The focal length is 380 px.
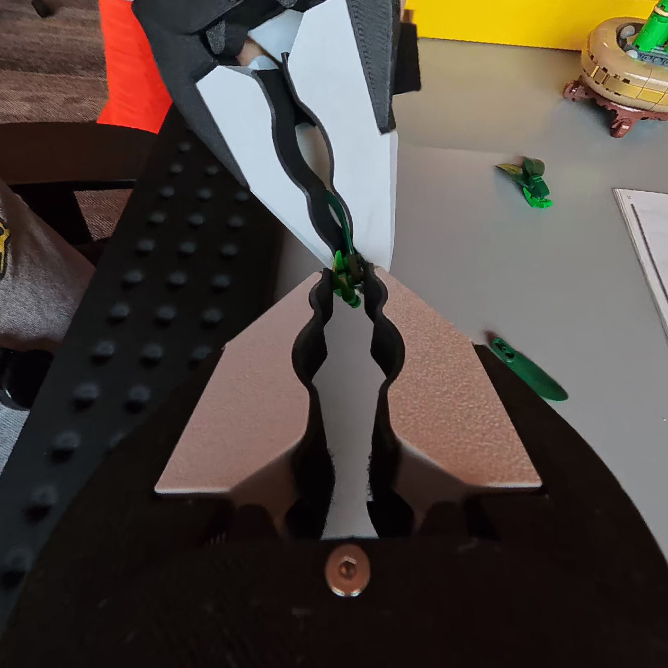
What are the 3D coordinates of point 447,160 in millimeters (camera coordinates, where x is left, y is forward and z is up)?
(-89, 285, 139)

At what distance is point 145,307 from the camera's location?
0.20 metres

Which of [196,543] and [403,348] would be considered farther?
[403,348]

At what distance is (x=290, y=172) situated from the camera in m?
0.14

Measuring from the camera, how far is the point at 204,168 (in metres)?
0.25

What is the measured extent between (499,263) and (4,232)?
297 mm

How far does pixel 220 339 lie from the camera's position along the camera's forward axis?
19.4cm

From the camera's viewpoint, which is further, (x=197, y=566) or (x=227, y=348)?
(x=227, y=348)

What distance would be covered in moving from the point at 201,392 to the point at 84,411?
128mm

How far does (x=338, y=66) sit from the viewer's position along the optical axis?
0.379 feet

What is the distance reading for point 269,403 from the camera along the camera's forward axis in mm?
82

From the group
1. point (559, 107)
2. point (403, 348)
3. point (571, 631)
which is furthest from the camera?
point (559, 107)

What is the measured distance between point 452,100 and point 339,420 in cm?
29.8

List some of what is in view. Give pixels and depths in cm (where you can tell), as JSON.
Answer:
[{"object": "tan pot", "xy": [648, 72], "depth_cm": 25.6}, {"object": "loose dark leaf", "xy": [529, 372]}, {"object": "small green assembly", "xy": [529, 185], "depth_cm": 26.1}]

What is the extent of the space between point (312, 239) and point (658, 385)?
211 millimetres

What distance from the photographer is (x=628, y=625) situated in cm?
4.8

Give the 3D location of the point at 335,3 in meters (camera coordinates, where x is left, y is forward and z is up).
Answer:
(0.000, 0.106, 0.100)

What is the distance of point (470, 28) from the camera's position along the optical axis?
0.35 metres
